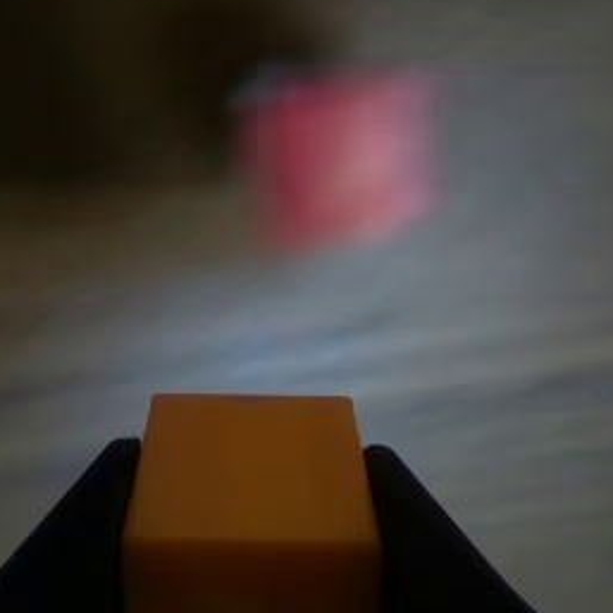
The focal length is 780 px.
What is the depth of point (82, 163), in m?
0.190
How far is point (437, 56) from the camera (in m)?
0.191
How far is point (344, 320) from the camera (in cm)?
20.4
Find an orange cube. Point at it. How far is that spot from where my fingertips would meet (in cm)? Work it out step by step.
Where the fingertips would meet: pixel (242, 490), depth ≈ 9.6 cm
Orange cube: pixel (249, 523), depth ≈ 7.4 cm
Ahead = object depth - fingertip depth = 7.4 - 9.6 = -2.2 cm
Right of the fingertips ≈ 0.1 cm
Down from the fingertips ≈ -0.5 cm
Straight-line distance = √(ahead² + right² + down²) = √((-2.2)² + 0.1² + (-0.5)²) = 2.3 cm
